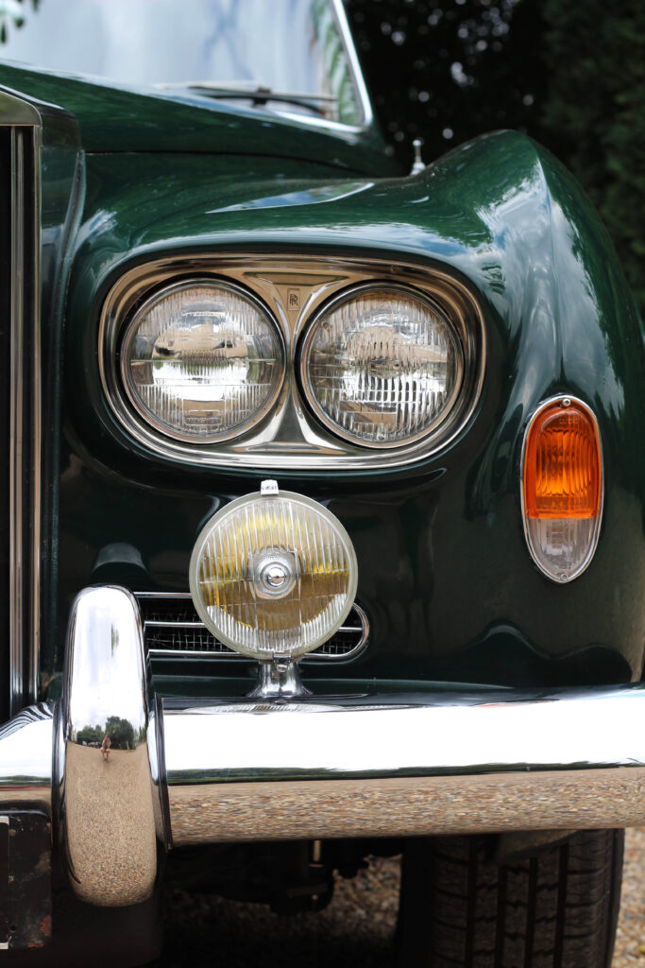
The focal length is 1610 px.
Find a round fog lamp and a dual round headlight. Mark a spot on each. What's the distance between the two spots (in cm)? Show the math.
Round fog lamp: at (273, 575), depth ≈ 137.3 cm
Dual round headlight: at (338, 363), depth ≈ 146.0 cm
Difference across the image ≈ 19.5 cm
Depth difference = 146.0 - 137.3 = 8.7 cm
Total distance = √(difference across the image² + depth difference²) = √(19.5² + 8.7²) = 21.4 cm
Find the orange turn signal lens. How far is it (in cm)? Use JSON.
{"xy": [563, 462], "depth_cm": 145.7}
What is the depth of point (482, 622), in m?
1.475
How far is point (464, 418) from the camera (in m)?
1.459
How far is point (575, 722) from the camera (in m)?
1.347
